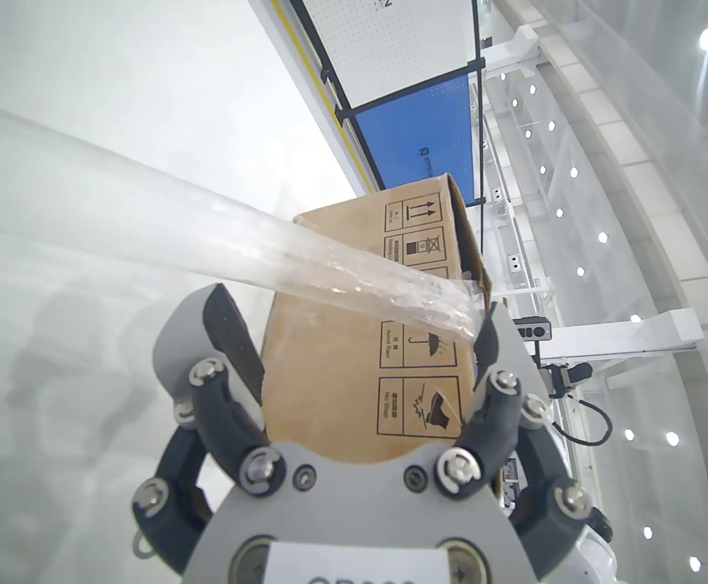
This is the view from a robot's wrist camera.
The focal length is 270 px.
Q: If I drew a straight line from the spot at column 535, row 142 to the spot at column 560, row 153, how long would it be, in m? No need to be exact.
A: Roughly 0.85 m.
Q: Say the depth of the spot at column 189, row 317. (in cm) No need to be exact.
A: Approximately 8 cm.
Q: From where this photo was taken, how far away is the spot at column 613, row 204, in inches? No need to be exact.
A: That's 179 in.
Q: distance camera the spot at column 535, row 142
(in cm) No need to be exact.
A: It's about 598 cm away.
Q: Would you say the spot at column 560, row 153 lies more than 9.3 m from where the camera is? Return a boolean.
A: False
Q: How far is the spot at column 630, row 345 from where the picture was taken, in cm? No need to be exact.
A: Estimated at 378 cm.
